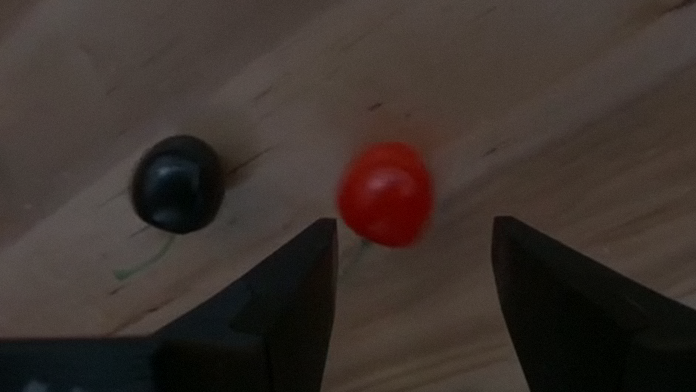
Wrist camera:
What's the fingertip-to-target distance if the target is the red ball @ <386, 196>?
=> approx. 0.013 m
